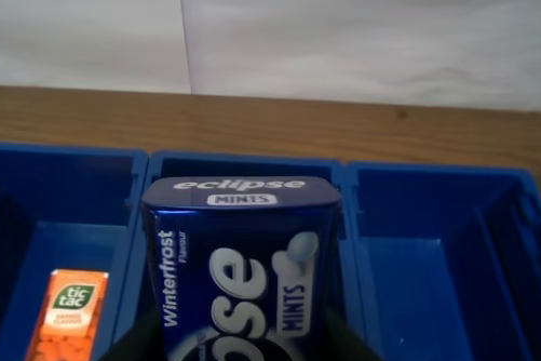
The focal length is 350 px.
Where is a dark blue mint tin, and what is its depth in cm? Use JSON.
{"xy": [240, 292], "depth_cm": 6.9}
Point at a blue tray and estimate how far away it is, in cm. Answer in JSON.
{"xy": [445, 189], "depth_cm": 19.8}
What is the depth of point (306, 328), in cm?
7.3
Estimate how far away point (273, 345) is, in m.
0.073
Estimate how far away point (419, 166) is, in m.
0.188
